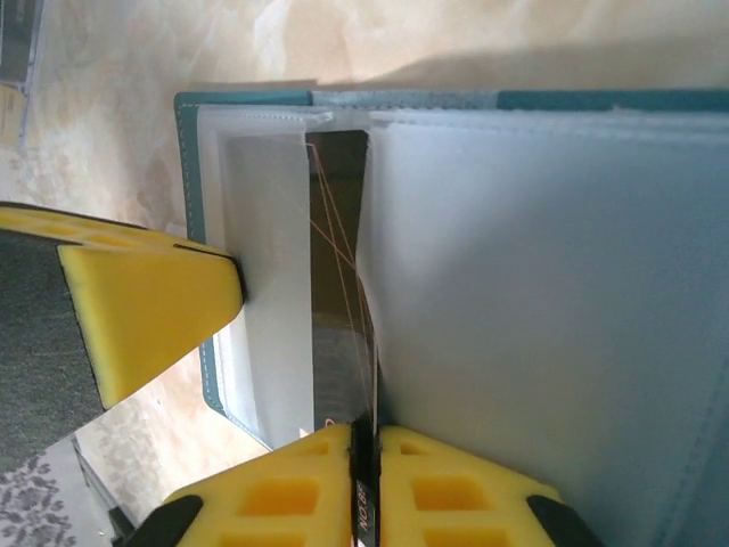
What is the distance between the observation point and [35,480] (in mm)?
615

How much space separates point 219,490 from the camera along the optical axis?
6.5 cm

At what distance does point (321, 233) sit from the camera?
94 mm

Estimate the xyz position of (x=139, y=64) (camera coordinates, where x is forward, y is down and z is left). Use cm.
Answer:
(14.9, -7.2, 7.6)

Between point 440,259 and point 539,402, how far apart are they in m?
0.027

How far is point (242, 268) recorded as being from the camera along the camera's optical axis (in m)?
0.123

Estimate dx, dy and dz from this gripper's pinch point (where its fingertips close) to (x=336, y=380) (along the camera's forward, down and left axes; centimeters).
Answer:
(0.9, -1.2, 0.7)

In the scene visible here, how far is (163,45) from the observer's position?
0.439 feet

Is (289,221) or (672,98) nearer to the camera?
(672,98)

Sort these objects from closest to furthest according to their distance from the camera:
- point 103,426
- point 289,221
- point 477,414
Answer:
1. point 477,414
2. point 289,221
3. point 103,426

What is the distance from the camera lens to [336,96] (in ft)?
0.287

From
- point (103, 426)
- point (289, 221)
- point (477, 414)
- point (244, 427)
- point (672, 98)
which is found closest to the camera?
point (672, 98)

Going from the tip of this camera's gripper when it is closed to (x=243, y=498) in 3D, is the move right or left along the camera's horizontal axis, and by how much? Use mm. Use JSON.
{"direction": "left", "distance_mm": 18}

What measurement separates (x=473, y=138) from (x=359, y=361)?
0.051 metres

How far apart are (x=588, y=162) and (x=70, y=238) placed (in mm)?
98

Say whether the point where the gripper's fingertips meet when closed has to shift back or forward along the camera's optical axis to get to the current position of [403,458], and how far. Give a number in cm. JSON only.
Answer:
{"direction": "back", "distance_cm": 1.9}

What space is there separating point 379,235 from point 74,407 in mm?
71

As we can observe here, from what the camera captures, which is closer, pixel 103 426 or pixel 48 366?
pixel 48 366

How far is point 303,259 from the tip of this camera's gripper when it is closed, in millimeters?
43

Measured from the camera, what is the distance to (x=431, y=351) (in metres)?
0.080

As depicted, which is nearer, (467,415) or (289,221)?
(467,415)

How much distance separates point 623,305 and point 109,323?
0.296ft

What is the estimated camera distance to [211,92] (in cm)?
12.0

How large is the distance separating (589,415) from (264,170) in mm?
82

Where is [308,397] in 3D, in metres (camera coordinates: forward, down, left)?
(0.113, 0.030, 0.014)

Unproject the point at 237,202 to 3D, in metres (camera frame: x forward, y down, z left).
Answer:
(0.117, -0.020, 0.033)

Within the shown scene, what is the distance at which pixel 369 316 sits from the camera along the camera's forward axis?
0.089 m
